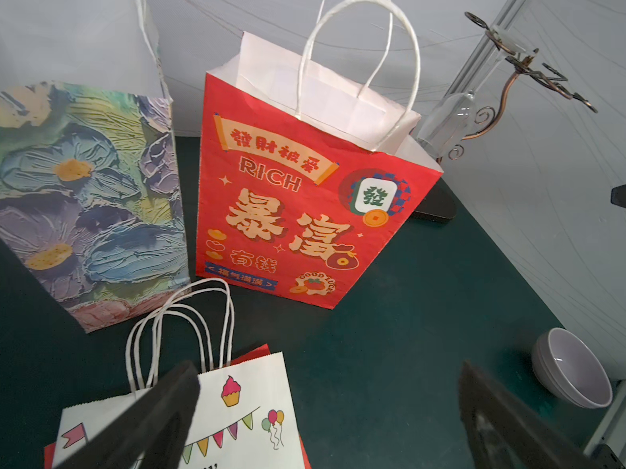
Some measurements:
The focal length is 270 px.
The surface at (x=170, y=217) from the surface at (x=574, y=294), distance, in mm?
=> roughly 803 mm
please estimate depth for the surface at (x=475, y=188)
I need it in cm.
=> I'd say 73.7 cm.
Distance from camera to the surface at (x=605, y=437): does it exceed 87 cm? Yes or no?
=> No
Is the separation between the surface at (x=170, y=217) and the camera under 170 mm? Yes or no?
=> No
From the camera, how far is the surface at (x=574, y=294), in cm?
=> It's roughly 57.5 cm from the lens.
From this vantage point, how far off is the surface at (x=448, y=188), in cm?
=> 78.2 cm, roughly.
